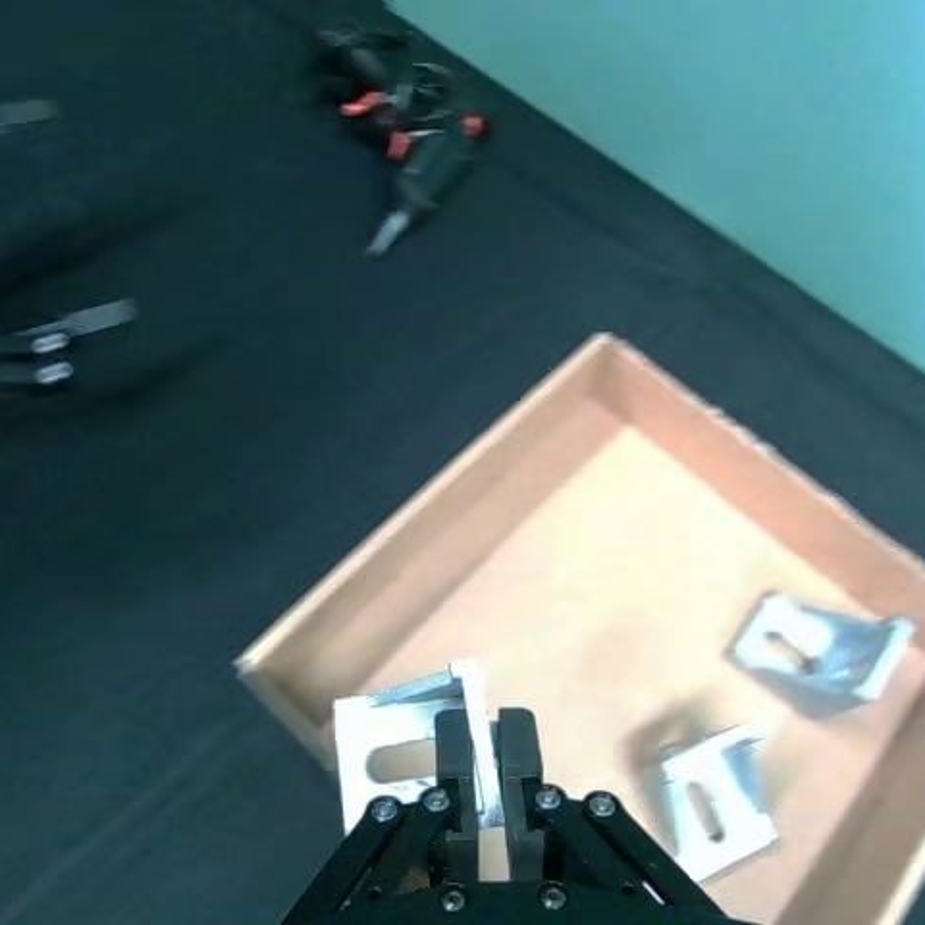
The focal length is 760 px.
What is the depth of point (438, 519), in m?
0.31
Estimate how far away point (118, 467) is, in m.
0.33
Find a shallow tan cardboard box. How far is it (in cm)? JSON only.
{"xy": [592, 550], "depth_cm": 31.9}
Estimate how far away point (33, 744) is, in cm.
27.3
